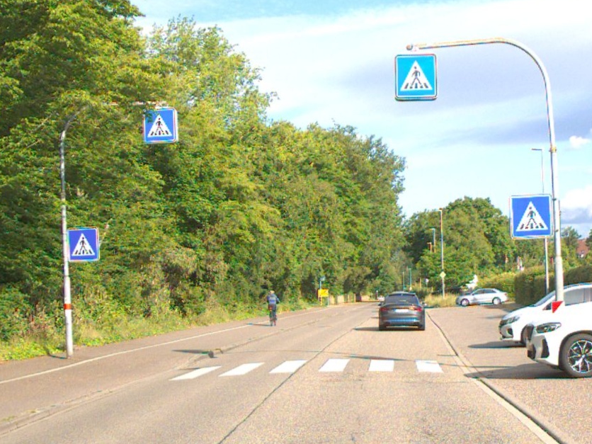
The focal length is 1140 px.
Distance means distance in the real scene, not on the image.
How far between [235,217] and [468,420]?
50742mm

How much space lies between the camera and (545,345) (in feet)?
63.2

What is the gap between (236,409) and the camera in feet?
53.2

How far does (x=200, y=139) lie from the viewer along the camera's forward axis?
5310cm

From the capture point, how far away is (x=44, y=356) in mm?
30474

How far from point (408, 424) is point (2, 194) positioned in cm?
1500

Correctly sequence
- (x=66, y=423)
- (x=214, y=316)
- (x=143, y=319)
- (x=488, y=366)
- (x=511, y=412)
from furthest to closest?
(x=214, y=316)
(x=143, y=319)
(x=488, y=366)
(x=66, y=423)
(x=511, y=412)

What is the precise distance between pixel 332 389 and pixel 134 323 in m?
27.2

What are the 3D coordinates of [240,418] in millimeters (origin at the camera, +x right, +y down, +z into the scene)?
(-739, 2483, 15121)

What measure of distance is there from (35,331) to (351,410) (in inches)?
806

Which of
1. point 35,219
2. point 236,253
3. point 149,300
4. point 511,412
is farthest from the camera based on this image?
point 236,253

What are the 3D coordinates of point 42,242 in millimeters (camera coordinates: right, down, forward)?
(-7611, 599, 34906)

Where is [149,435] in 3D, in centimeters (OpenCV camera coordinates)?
(-176, 245, 1377)

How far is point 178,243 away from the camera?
181ft

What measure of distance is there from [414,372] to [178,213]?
108 ft

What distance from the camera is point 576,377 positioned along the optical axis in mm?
18908

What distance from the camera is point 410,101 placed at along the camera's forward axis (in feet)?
72.4

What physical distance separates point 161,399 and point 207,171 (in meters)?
37.9

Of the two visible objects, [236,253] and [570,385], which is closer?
[570,385]

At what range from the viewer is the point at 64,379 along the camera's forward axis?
24678 mm

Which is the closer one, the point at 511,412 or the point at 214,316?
the point at 511,412

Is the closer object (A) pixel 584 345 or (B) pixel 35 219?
(A) pixel 584 345

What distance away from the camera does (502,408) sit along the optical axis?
50.9 feet
